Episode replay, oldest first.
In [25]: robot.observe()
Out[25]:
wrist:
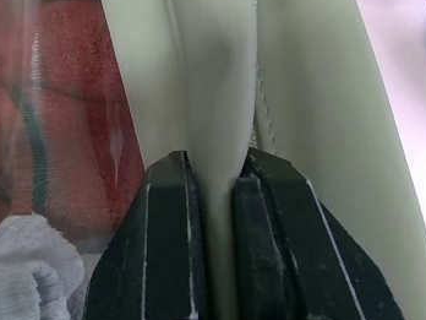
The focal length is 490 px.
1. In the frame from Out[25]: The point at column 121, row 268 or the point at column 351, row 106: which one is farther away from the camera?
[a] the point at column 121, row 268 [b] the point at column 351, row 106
b
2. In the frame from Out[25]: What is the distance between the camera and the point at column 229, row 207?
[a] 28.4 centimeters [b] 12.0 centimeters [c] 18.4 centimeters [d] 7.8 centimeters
d
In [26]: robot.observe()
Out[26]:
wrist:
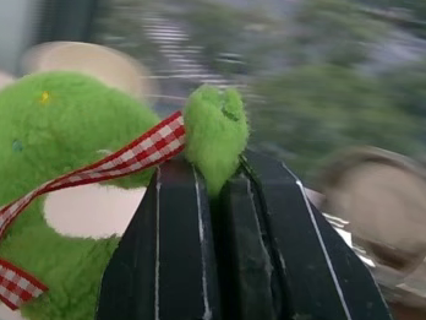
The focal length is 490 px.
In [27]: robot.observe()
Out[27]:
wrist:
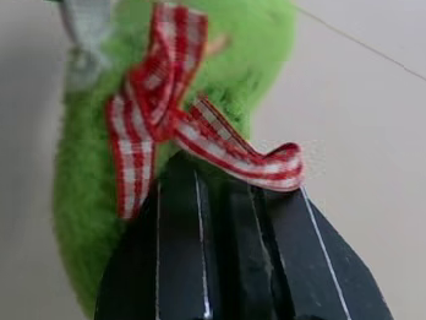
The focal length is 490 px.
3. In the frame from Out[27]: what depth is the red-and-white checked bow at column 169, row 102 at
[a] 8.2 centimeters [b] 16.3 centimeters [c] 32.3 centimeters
a
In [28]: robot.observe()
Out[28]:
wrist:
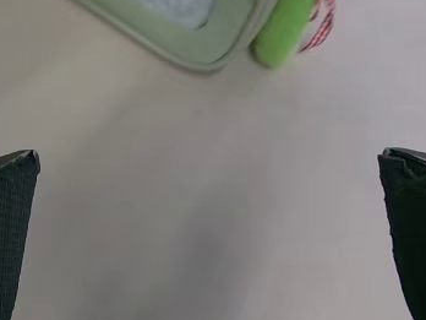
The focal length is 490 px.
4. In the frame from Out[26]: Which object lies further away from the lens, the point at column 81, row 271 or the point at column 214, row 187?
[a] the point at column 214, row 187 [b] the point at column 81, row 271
b
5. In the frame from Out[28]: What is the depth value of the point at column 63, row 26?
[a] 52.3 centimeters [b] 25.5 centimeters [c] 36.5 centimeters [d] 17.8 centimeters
b
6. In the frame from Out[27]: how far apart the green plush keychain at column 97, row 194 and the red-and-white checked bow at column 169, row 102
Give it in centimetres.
2.0 centimeters
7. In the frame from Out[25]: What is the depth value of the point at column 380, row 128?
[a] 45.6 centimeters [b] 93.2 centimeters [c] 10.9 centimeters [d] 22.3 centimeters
c
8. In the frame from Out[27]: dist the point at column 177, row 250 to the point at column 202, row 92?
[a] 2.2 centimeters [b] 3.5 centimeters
b
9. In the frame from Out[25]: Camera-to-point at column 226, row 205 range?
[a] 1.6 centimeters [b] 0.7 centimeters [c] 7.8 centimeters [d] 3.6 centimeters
c
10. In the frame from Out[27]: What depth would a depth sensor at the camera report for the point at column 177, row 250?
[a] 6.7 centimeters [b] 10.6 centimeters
a
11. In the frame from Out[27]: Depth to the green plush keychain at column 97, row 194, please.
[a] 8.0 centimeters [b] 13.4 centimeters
a
